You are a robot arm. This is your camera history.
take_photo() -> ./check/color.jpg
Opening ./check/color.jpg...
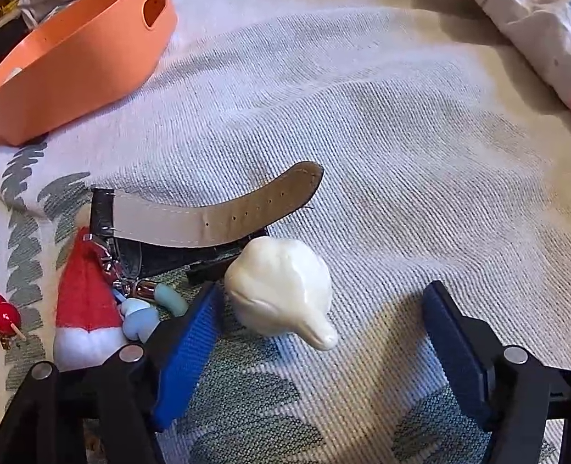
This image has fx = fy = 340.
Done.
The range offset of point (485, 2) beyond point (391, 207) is 38 mm.
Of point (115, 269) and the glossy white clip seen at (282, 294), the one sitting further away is point (115, 269).
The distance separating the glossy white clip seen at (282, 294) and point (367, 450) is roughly 57 mm.
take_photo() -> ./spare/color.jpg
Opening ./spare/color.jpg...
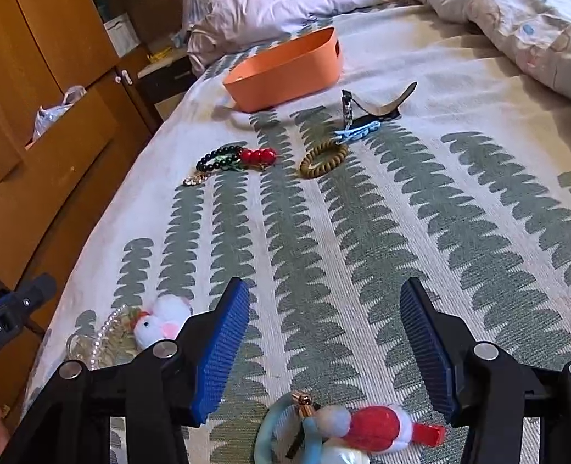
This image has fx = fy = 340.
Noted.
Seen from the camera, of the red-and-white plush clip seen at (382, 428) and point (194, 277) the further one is point (194, 277).
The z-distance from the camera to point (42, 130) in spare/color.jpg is 932 mm.
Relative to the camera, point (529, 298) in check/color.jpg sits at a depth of 107 mm.
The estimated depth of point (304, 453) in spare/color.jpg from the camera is 144 mm.
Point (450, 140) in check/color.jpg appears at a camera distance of 148 mm.
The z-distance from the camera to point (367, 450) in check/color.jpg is 87 mm.
